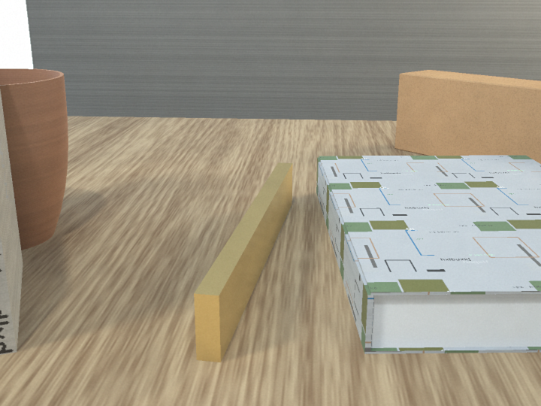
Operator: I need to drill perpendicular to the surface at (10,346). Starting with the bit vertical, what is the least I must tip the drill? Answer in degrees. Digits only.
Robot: 90
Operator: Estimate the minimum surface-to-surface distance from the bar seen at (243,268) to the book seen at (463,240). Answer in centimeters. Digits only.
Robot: 1.6
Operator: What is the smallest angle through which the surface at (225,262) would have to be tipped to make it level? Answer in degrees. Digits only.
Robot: 0
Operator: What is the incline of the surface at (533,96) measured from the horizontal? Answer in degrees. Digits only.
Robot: 90
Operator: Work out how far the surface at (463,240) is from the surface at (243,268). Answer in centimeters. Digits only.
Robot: 8.6
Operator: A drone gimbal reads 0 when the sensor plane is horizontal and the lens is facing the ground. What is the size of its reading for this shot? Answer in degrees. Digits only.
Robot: 72
